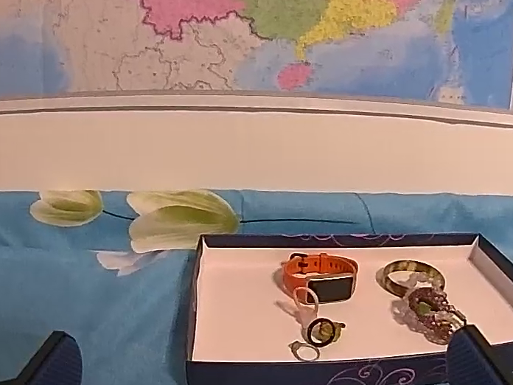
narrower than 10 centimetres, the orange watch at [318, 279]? Yes
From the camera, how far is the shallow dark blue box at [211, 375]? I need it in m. 0.265 metres from the camera.
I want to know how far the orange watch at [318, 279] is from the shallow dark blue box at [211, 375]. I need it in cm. About 13.9 centimetres apart.
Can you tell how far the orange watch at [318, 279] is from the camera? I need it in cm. 37.2 centimetres.
